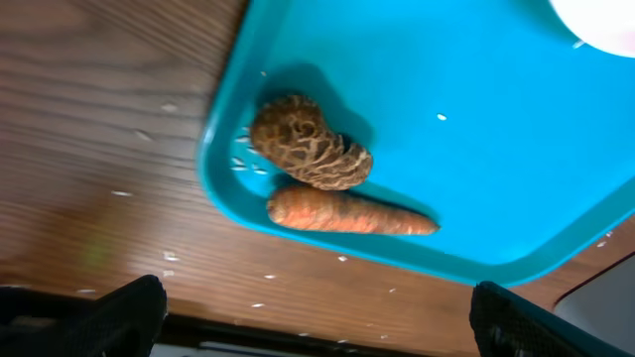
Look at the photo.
The real-world width of the carrot is close to 2 cm.
distance from the teal tray at (514, 170) to the carrot at (308, 208) is roughly 14 cm
